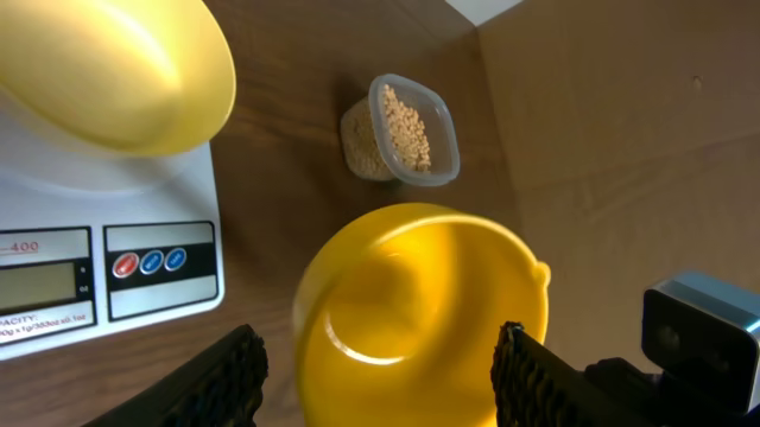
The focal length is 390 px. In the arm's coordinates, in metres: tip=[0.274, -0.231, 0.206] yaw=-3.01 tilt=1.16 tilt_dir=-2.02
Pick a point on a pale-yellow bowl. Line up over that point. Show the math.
Pale-yellow bowl: pixel (107, 65)
Going straight down, the gripper lands at: (84, 363)
Offset right in the picture: about -0.046 m (measured parallel to the ground, though from here the point appears right of the landing spot)
Offset up in the picture: about 0.157 m
Picture right, in the arm's axes = (cos(yaw), sin(yaw)) = (cos(-3.01), sin(-3.01)) = (-0.991, -0.131)
Picture up, in the arm's axes = (-sin(yaw), cos(yaw)) = (0.131, -0.991)
Move = offset right * picture right + offset up * picture up = -0.046 * (-0.991, -0.131) + 0.157 * (0.131, -0.991) = (0.066, -0.150) m
Target = tip + move = (0.274, -0.231) + (0.066, -0.150) = (0.340, -0.381) m
Length of the move = sqrt(0.066^2 + (-0.150)^2) = 0.164 m
Lined up before the move (within 0.02 m)? 0.164 >= 0.02, so no
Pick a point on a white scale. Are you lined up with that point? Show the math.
White scale: pixel (107, 279)
Going straight down, the gripper lands at: (84, 363)
Offset right in the picture: about -0.006 m (measured parallel to the ground, though from here the point appears right of the landing spot)
Offset up in the picture: about 0.044 m
Picture right, in the arm's axes = (cos(yaw), sin(yaw)) = (cos(-3.01), sin(-3.01)) = (-0.991, -0.131)
Picture up, in the arm's axes = (-sin(yaw), cos(yaw)) = (0.131, -0.991)
Move = offset right * picture right + offset up * picture up = -0.006 * (-0.991, -0.131) + 0.044 * (0.131, -0.991) = (0.012, -0.043) m
Target = tip + move = (0.274, -0.231) + (0.012, -0.043) = (0.286, -0.274) m
Length of the move = sqrt(0.012^2 + (-0.043)^2) = 0.045 m
Lined up (within 0.02 m)? 0.045 >= 0.02, so no
